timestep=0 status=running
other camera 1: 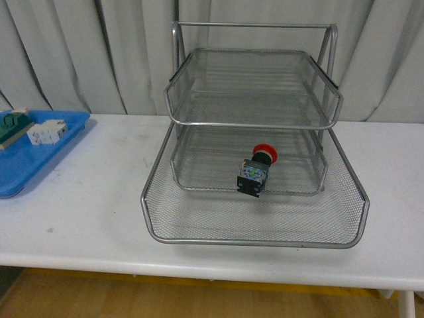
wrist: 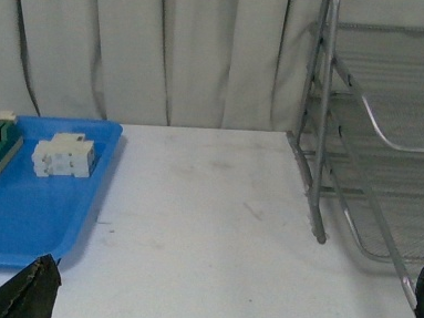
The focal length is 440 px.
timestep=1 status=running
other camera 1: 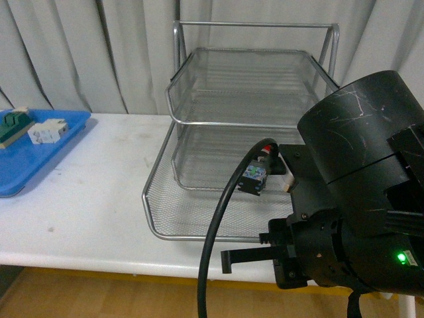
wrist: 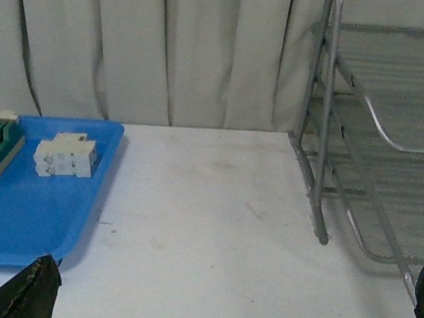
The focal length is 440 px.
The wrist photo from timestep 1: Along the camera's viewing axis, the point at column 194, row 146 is 70.8 cm out.
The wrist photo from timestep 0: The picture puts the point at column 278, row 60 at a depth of 68.4 cm.
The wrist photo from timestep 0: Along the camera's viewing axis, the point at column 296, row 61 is 68.2 cm out.
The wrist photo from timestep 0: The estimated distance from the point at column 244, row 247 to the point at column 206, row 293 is 8.2 cm.
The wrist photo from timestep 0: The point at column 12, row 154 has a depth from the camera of 63.3 cm.
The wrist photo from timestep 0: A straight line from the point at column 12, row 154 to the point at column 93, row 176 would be 15.5 cm long.
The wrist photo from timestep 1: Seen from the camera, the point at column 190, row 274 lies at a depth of 46.2 cm.
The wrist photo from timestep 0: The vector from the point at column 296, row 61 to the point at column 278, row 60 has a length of 2.8 cm.
